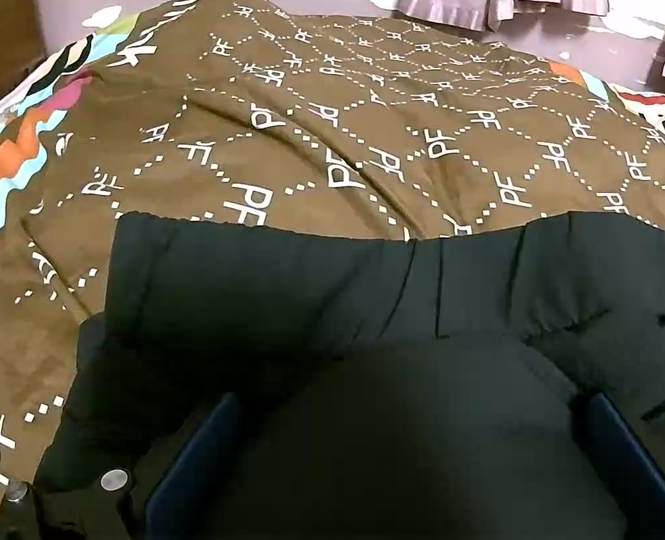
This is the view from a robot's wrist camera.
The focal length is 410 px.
What distance is the brown quilt at [407, 150] from the camera at? Give it in mm. roughly 311 millimeters
Depth of point [146, 16] from the viewer? Give it in mm. roughly 578 millimeters
How do point [597, 375] and point [349, 215] compare, which is closer to the camera? point [597, 375]
